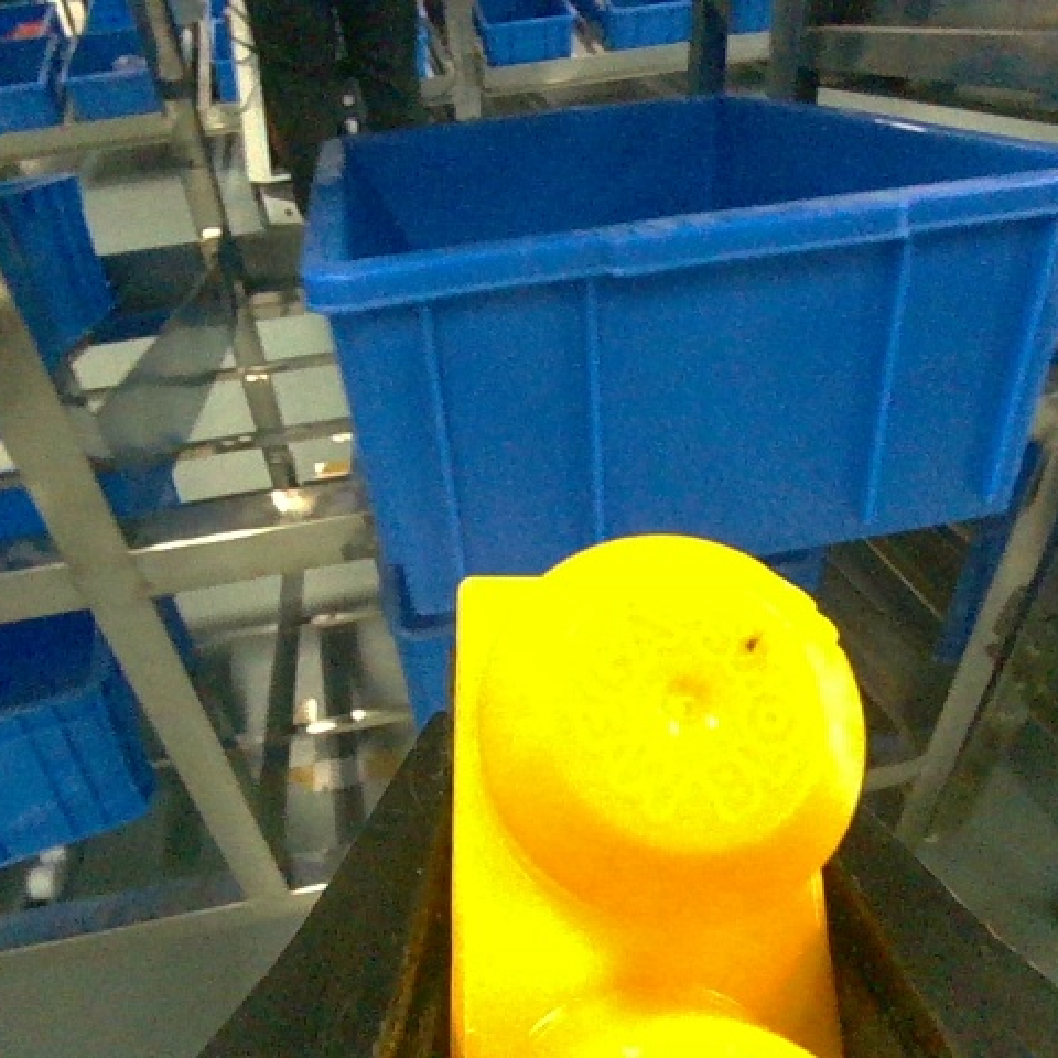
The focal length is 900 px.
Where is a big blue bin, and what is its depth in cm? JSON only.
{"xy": [721, 331], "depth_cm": 36.9}
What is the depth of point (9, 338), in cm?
44.1
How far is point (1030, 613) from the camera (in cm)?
79.2
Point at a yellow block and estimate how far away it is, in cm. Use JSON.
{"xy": [655, 792], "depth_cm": 6.4}
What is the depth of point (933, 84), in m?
0.881
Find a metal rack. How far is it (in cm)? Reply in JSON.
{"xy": [34, 463], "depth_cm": 48.3}
